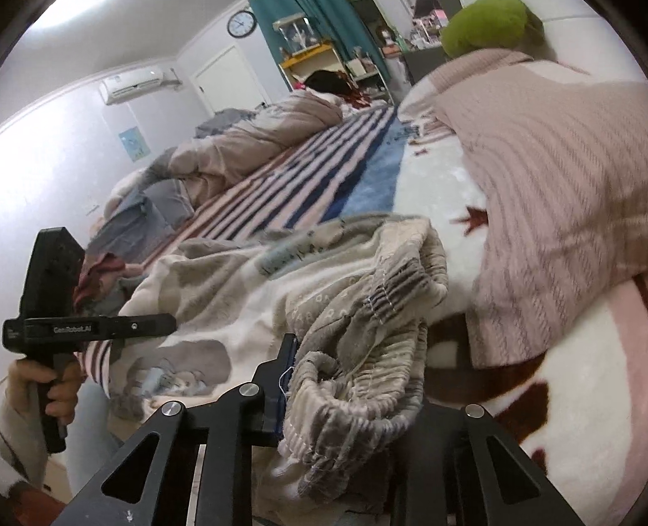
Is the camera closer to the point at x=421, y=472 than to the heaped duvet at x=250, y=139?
yes

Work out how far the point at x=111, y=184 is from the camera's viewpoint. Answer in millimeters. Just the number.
1826

